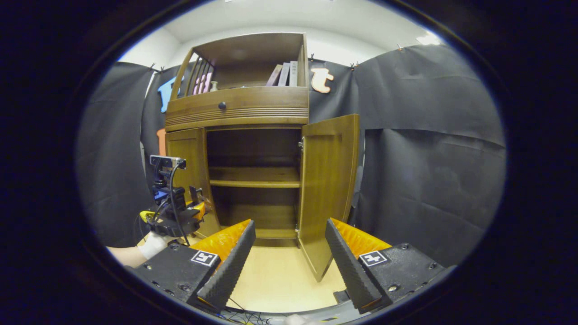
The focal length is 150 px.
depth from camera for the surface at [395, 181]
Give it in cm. about 69.2 cm
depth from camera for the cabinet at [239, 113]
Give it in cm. about 41.3 cm
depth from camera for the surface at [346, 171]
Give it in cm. about 21.4 cm
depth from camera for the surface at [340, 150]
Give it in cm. about 23.0 cm
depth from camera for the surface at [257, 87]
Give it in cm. about 40.5 cm
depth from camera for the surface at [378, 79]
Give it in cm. about 71.9 cm
